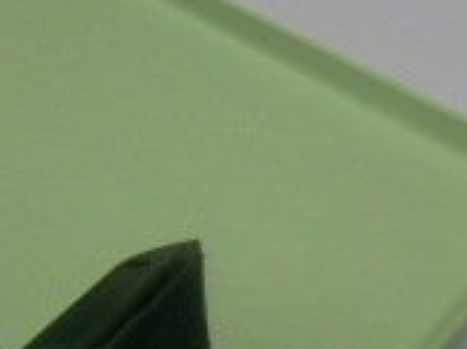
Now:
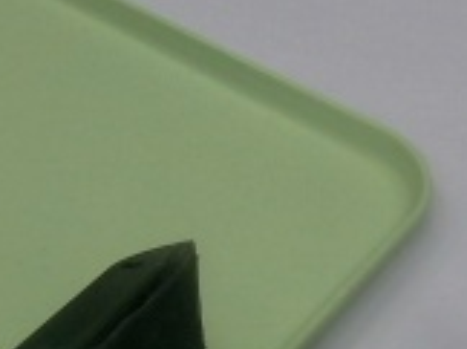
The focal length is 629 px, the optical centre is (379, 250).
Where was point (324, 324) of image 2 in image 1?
[443, 347]
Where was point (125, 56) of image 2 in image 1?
[232, 59]
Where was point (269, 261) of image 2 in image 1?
[382, 276]
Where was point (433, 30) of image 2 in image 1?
out of view
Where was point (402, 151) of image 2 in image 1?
out of view
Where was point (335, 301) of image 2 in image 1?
[455, 322]
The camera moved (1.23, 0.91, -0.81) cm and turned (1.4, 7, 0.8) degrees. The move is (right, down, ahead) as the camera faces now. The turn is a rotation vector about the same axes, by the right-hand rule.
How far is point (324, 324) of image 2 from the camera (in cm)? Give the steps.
Same point in image 1: (443, 347)
Lens distortion: small
Without the rotation = (443, 347) rotated by (-1.4, -7, -0.8) degrees = (367, 362)
Disparity in x = 367 - 324 = 43 px
Pixels from centre = 367 - 379 = -12 px
Depth = (focal length * move right - pixels from centre * move ahead) / disparity = (629 * 1.23 - (-12) * (-0.81)) / 43 = (773.67 - 9.72) / 43 = 763.95 / 43 = 17.8 cm
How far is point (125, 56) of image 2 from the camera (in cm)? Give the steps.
Same point in image 1: (232, 59)
Lens distortion: small
Without the rotation = (232, 59) rotated by (-1.4, -7, -0.8) degrees = (147, 72)
Disparity in x = 147 - 125 = 22 px
Pixels from centre = 147 - 379 = -232 px
Depth = (focal length * move right - pixels from centre * move ahead) / disparity = (629 * 1.23 - (-232) * (-0.81)) / 22 = (773.67 - 187.92) / 22 = 585.75 / 22 = 26.6 cm
